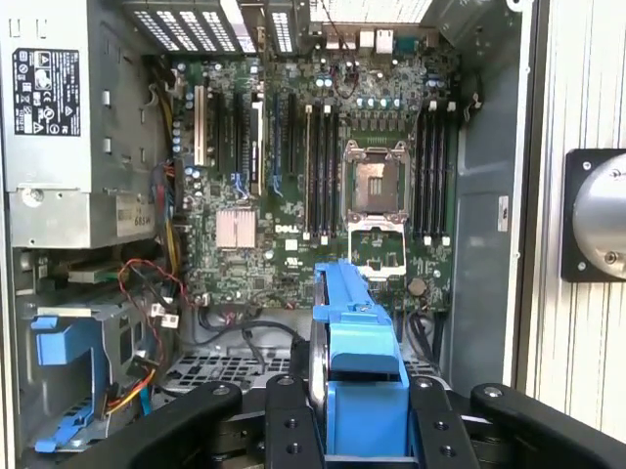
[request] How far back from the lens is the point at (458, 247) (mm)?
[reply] 441 mm from the camera.
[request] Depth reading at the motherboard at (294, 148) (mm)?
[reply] Close to 436 mm.
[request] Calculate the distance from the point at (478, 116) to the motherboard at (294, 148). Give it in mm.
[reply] I get 197 mm.
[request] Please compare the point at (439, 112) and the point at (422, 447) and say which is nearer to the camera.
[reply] Pretty sure it's the point at (422, 447).
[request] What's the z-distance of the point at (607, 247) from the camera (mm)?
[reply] Roughly 436 mm from the viewpoint.
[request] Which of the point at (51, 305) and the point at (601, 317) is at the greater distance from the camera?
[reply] The point at (601, 317) sits farther back.
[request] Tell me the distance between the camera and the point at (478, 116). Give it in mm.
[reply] The point at (478, 116) sits about 399 mm away.
